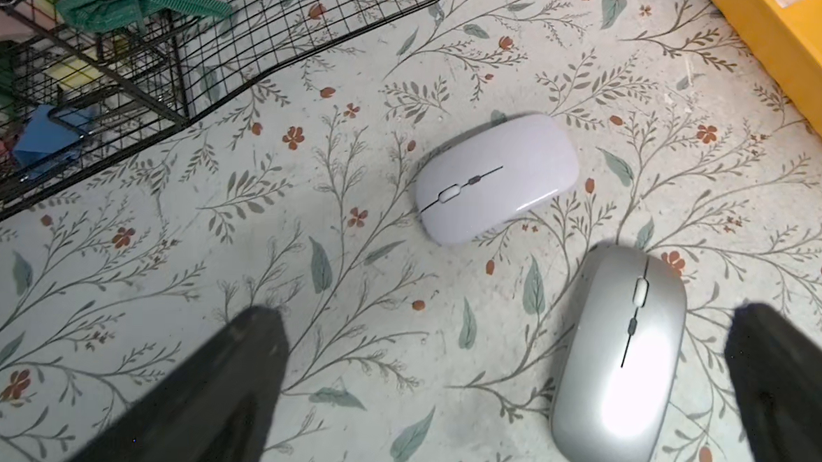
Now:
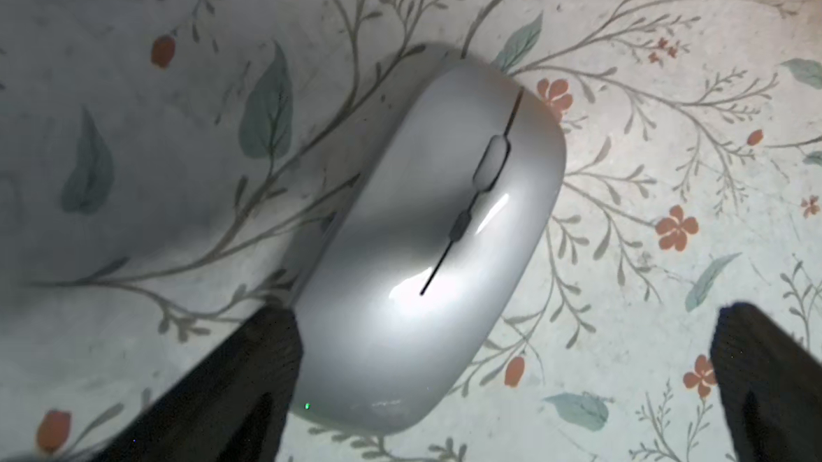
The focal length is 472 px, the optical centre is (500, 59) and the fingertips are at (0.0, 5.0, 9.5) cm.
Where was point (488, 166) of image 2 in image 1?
[639, 295]
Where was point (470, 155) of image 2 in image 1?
[628, 291]
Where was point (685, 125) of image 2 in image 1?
[767, 267]
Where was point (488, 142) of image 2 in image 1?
[636, 282]
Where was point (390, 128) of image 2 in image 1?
[588, 287]
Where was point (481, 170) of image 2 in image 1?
[635, 298]
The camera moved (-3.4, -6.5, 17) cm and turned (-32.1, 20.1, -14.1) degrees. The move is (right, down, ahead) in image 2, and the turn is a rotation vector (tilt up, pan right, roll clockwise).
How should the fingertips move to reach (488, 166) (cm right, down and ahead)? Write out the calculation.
In image 1: (639, 295)
Lens distortion: small, but non-square pixels can throw off triangulation
Estimated depth ≈ 13.5 cm
Right of the camera ≈ -0.3 cm
Down from the camera ≈ 2.9 cm
Offset = (right, down, depth) − fingertips = (-0.3, 2.9, 13.5) − (0.0, 5.0, 9.5) = (-0.3, -2.1, 4.0) cm
Between the fingers? no
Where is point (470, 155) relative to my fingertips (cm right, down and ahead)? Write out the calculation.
In image 1: (628, 291)
Lens distortion: small, but non-square pixels can throw off triangulation
Estimated depth ≈ 13.4 cm
Right of the camera ≈ -0.8 cm
Down from the camera ≈ 2.5 cm
Offset = (right, down, depth) − fingertips = (-0.8, 2.5, 13.4) − (0.0, 5.0, 9.5) = (-0.8, -2.5, 3.9) cm
Between the fingers? no
